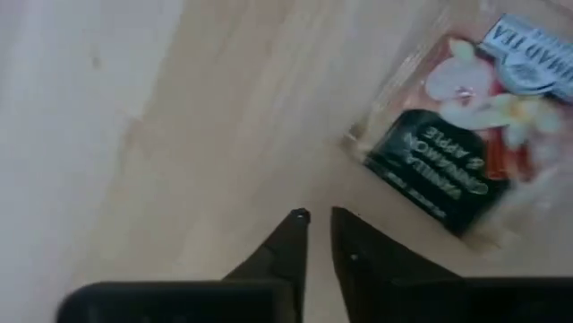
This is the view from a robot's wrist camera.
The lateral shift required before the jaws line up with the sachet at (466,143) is 50 mm right.
